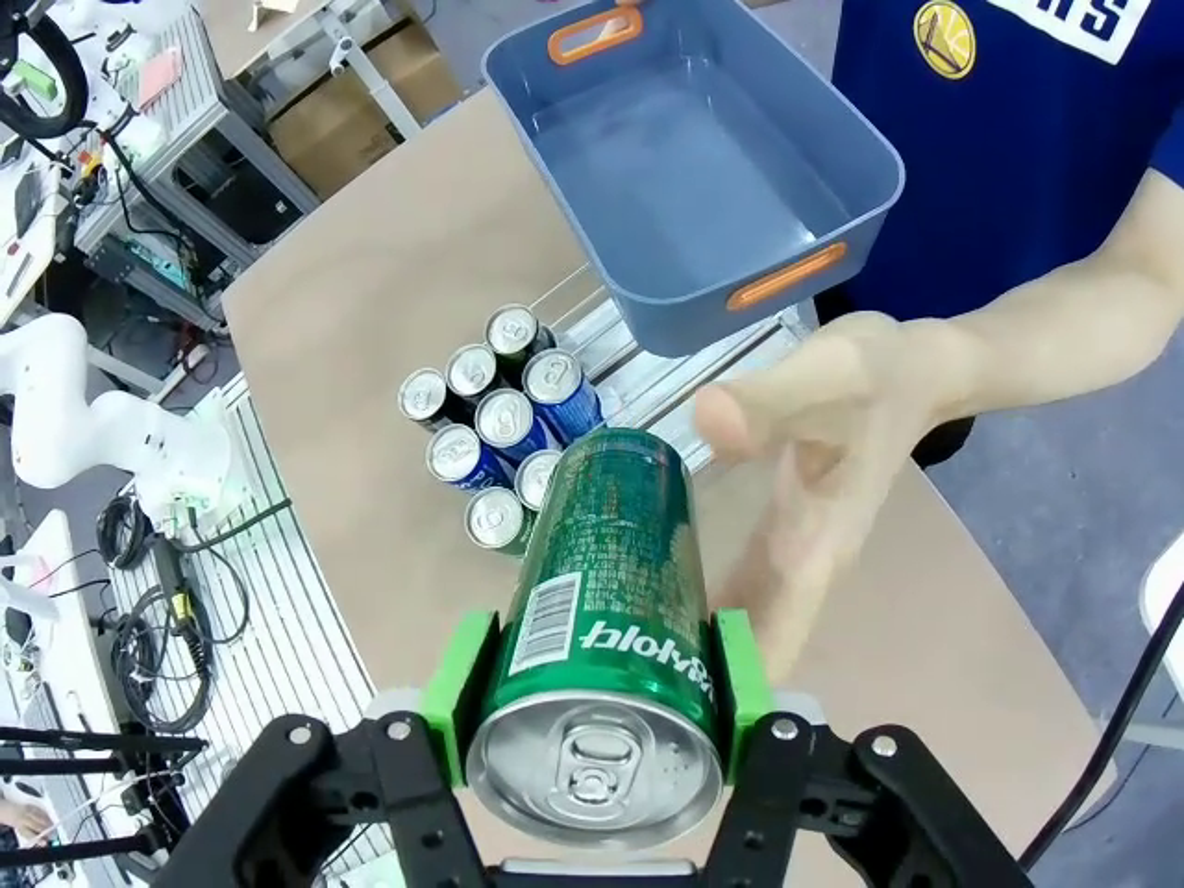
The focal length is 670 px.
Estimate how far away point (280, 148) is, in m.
2.07
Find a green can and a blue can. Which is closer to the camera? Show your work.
Green can: pixel (594, 753), depth ≈ 11.0 cm
Blue can: pixel (557, 383), depth ≈ 58.1 cm
Compare the depths: 11.0 < 58.1
Closer: green can
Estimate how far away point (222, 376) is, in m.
2.10
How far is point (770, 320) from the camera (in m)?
0.67
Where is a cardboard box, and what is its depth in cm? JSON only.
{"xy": [330, 137], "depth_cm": 206.3}
